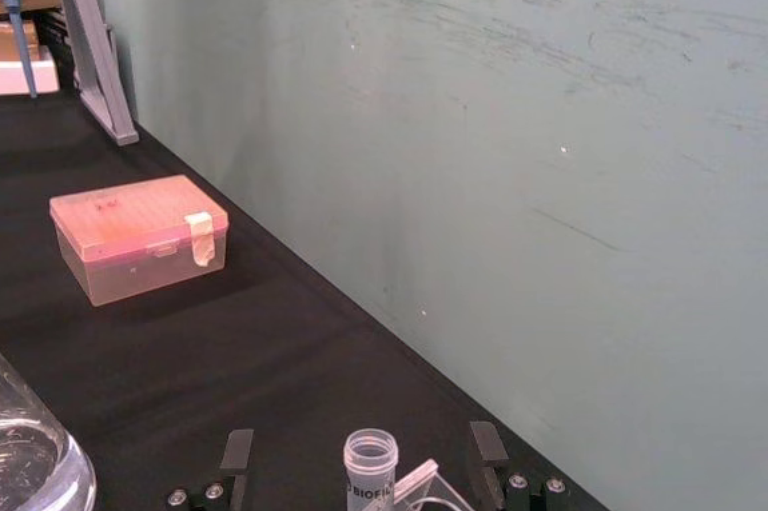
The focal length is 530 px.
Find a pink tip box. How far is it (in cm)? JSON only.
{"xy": [142, 239], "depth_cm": 38.4}
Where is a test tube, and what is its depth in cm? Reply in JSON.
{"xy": [370, 474], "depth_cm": 17.2}
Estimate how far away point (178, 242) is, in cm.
40.2
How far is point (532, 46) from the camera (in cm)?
61.4
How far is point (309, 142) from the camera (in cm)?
98.3
